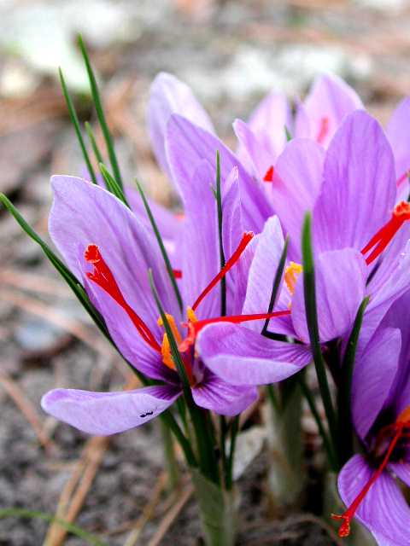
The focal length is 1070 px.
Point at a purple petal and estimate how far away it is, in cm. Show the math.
Pixel: (120, 257)
Edges: (69, 177), (170, 378)
Size in pixels = sqrt((170 - 69)^2 + (378 - 177)^2) = 225 px
Real size: about 4.1 cm
Depth = focal length * real size / size in pixels = 1070 * 4.1 / 225 = 19.5 cm
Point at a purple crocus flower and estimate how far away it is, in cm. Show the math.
Pixel: (131, 300)
Edges: (155, 415), (198, 167)
Size in pixels = sqrt((198 - 155)^2 + (415 - 167)^2) = 252 px
Real size: about 4.6 cm
Depth = focal length * real size / size in pixels = 1070 * 4.6 / 252 = 19.5 cm
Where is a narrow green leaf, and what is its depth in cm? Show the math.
Pixel: (314, 333)
Edges: (307, 215), (335, 468)
Size in pixels = sqrt((335 - 307)^2 + (468 - 215)^2) = 255 px
Real size: about 4.2 cm
Depth = focal length * real size / size in pixels = 1070 * 4.2 / 255 = 17.6 cm
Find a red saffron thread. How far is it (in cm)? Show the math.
Pixel: (368, 485)
Edges: (339, 536), (406, 422)
Size in pixels = sqrt((406 - 339)^2 + (536 - 422)^2) = 132 px
Real size: about 2.3 cm
Depth = focal length * real size / size in pixels = 1070 * 2.3 / 132 = 18.6 cm
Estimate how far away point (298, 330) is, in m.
0.188
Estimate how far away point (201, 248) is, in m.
0.201
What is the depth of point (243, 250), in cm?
18.5
